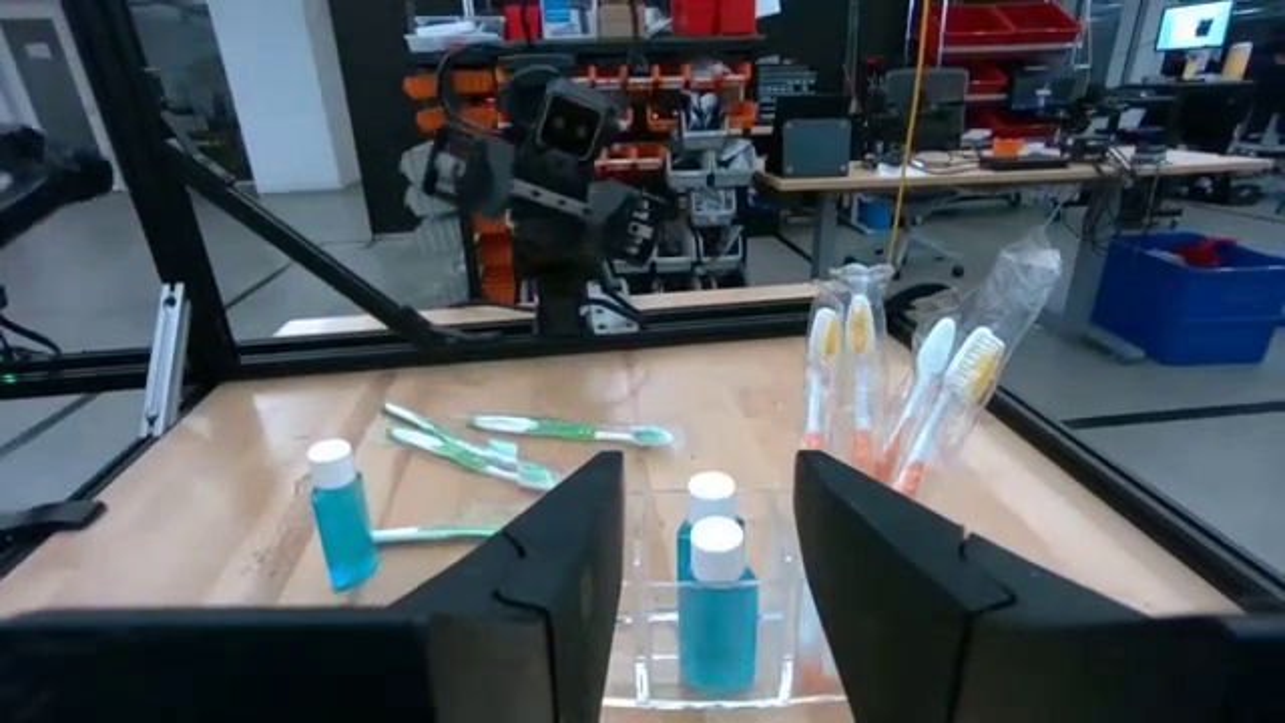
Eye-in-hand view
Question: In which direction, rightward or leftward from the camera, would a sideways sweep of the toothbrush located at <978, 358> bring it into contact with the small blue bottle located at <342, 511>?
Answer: leftward

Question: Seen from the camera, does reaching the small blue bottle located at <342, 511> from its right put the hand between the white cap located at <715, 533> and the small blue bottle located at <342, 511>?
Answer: yes

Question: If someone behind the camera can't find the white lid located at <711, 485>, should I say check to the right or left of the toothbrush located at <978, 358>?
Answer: left

